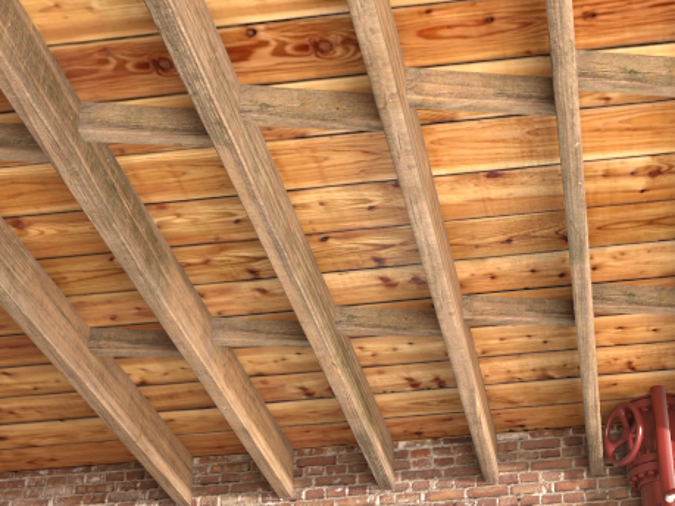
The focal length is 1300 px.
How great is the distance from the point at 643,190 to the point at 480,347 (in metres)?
1.48

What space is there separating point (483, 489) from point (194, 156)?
9.75 ft

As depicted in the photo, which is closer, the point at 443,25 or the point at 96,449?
the point at 443,25

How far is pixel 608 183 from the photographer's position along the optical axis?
5130 mm

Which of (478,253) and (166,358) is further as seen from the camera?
(166,358)

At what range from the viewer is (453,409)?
6963 mm

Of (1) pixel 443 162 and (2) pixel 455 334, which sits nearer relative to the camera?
(1) pixel 443 162

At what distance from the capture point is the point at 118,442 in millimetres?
7368

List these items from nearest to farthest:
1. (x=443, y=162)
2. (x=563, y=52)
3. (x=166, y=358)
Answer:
(x=563, y=52)
(x=443, y=162)
(x=166, y=358)

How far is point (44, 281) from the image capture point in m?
5.78

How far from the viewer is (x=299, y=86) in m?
4.68

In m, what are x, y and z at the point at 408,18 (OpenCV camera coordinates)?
(0.23, -0.77, 4.36)

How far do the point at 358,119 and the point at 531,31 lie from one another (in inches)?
27.1

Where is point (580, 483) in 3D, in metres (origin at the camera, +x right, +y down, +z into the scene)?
(1.34, 1.27, 7.00)

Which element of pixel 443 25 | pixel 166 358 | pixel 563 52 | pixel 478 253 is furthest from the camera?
pixel 166 358

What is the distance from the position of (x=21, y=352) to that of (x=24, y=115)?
2279mm

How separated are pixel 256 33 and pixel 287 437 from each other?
336 centimetres

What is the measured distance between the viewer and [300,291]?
5.37 metres

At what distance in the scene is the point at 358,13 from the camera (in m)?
3.97

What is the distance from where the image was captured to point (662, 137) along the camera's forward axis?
192 inches

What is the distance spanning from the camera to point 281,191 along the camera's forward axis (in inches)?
203

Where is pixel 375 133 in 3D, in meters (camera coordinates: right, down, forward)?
(0.14, -0.45, 4.90)

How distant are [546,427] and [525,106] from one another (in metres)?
3.04
